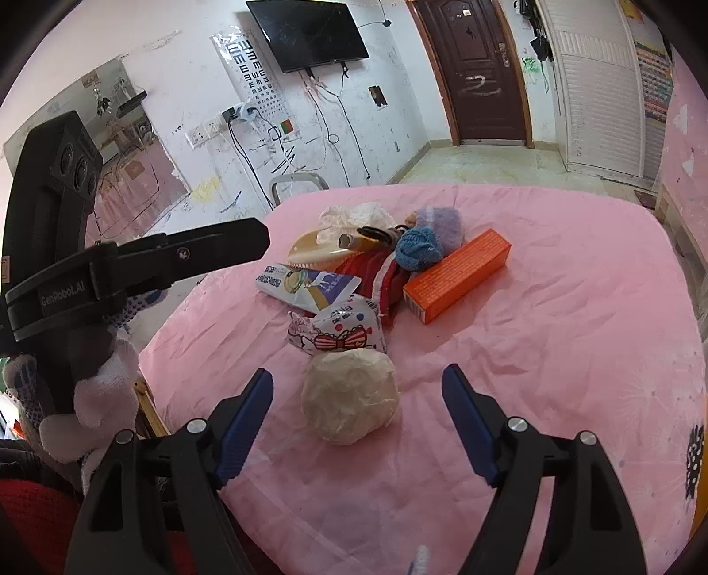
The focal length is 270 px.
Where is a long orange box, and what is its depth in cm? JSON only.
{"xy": [431, 292], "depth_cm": 17.7}
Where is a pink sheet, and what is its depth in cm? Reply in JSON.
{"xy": [581, 336], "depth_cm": 12.7}
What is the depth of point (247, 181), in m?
1.10
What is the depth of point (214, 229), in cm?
10.5
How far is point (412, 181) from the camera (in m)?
2.13
